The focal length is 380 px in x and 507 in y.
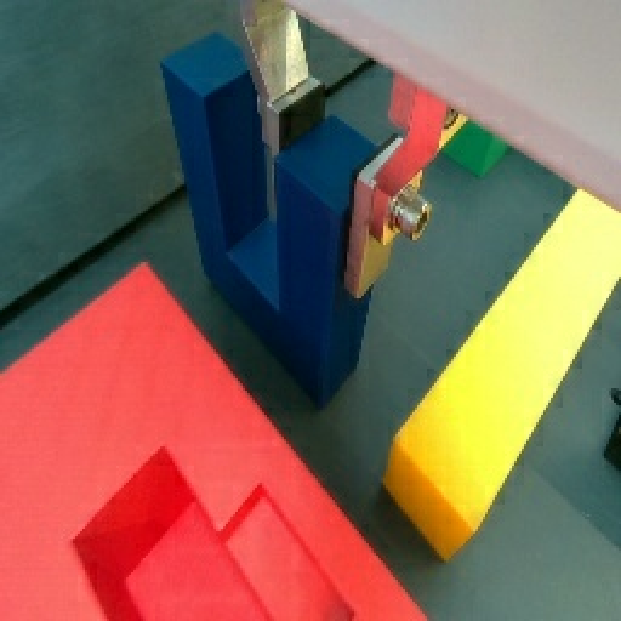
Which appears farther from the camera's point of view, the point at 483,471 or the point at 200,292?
the point at 200,292

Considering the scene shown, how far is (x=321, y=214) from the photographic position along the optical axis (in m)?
0.13

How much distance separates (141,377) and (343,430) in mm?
98

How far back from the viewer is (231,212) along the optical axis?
20.0 centimetres

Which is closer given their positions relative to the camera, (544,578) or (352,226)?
(352,226)

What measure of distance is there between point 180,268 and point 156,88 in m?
0.10

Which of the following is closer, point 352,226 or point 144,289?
point 352,226

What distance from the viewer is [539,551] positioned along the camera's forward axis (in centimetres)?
16.4

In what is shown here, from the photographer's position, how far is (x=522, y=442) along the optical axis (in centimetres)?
14.9

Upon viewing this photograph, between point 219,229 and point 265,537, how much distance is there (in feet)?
0.41

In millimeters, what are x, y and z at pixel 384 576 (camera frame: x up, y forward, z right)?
(-58, 111, 24)

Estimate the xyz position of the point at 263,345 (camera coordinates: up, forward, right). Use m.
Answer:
(-0.014, 0.216, -0.023)

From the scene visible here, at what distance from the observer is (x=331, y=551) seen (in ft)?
0.38

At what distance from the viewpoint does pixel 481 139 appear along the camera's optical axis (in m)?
0.28

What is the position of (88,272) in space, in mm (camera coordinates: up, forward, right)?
(20, 245, -139)

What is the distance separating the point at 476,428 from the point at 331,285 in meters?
0.07

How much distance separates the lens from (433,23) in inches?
2.54

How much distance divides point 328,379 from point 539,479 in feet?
0.35

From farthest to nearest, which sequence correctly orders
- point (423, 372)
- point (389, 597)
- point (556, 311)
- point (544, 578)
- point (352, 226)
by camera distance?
point (423, 372)
point (556, 311)
point (544, 578)
point (352, 226)
point (389, 597)

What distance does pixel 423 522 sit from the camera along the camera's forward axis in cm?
16.1

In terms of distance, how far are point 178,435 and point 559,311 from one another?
175 mm

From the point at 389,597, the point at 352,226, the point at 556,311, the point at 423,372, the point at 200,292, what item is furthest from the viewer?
the point at 200,292

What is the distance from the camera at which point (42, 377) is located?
14.4 cm
